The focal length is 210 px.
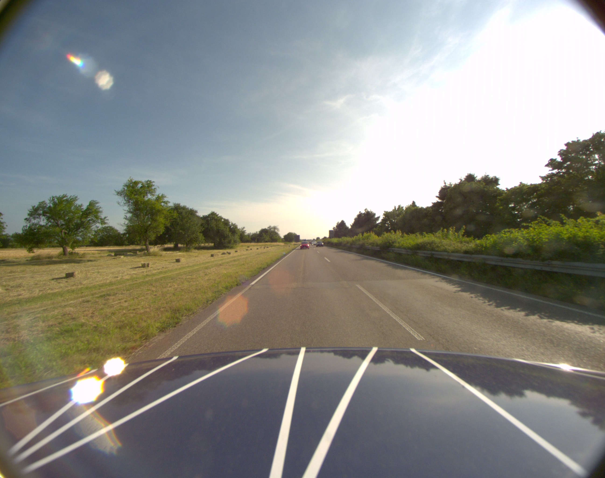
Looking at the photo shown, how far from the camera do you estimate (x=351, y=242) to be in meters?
29.5

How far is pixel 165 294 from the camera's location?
26.7 feet

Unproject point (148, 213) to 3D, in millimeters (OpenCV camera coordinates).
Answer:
(-17648, -3118, 24153)

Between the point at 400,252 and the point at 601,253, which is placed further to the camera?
the point at 400,252

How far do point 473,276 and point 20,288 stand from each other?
60.8ft

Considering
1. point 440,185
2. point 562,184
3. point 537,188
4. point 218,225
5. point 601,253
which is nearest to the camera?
point 601,253

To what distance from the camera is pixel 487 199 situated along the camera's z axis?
101 ft

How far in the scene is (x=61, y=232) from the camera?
24438 mm

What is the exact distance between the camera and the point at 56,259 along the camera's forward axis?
24.6 meters

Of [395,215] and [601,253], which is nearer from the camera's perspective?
[601,253]

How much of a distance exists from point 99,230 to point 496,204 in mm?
51708

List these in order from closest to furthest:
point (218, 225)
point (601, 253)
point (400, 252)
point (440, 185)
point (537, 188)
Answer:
1. point (601, 253)
2. point (400, 252)
3. point (537, 188)
4. point (440, 185)
5. point (218, 225)

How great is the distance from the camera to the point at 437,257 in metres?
10.5

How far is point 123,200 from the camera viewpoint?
24.8 meters

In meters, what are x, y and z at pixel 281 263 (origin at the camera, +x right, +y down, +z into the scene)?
(-1.70, 1.67, 16.10)

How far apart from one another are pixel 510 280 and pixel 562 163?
2384 cm

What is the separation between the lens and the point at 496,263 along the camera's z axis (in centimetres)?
723

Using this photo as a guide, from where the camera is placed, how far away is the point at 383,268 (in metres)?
11.4

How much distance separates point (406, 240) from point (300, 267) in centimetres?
1032

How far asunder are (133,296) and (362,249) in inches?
783

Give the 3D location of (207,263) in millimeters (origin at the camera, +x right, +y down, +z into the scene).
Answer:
(-8894, 2058, 19701)

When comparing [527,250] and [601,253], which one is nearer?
[601,253]

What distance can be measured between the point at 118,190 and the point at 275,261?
70.7ft
